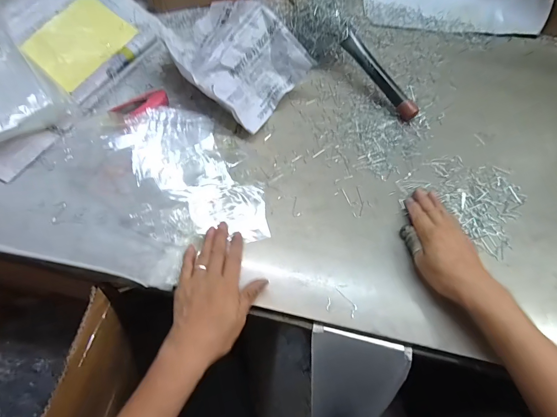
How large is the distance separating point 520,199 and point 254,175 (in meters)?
0.40

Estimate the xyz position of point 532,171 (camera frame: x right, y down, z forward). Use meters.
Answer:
(0.396, -0.058, 0.498)

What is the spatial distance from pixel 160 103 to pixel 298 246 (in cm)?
34.0

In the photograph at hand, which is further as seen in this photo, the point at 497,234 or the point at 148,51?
the point at 148,51

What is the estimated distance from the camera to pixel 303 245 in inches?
16.70

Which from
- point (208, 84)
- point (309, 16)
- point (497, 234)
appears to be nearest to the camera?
point (497, 234)

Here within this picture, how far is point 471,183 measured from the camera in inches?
19.28

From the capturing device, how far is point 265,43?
0.54 meters

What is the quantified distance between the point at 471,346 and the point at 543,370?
2.57 inches

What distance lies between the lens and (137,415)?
0.953 ft

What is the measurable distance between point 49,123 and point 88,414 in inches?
17.48

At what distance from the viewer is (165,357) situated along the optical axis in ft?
1.04

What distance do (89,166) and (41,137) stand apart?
0.374ft

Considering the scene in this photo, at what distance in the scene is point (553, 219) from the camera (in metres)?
0.47

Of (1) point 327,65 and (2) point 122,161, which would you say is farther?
(1) point 327,65

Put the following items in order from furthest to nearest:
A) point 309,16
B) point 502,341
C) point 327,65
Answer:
1. point 327,65
2. point 309,16
3. point 502,341

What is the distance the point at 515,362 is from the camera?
1.048ft

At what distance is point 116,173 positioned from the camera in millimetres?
456

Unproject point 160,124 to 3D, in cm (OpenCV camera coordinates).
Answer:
(-19.2, -13.6, 49.5)

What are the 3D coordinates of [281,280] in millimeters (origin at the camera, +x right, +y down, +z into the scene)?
(3, 93, 395)

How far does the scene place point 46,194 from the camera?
1.405ft

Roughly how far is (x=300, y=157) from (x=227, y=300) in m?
0.26

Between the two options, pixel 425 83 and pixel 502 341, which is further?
pixel 425 83
